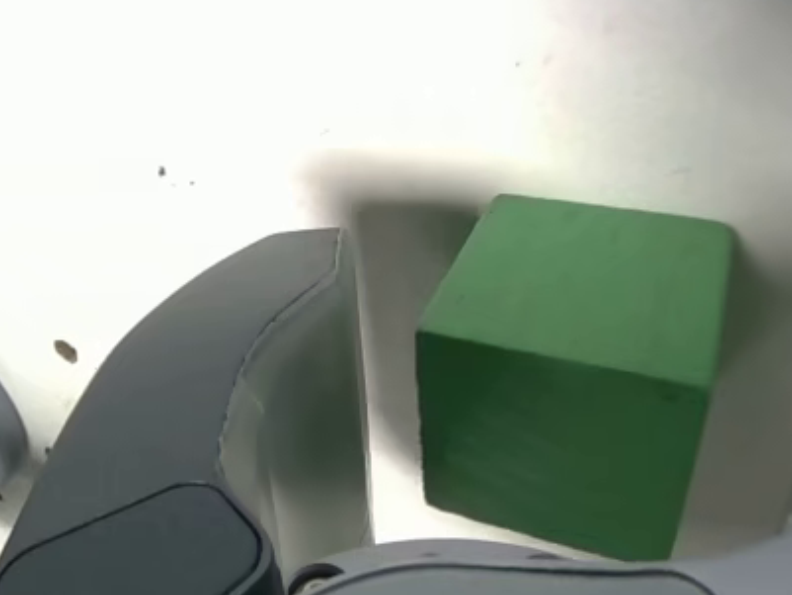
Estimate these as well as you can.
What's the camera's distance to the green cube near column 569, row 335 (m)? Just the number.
0.106
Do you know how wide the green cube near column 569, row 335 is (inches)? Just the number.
1.5
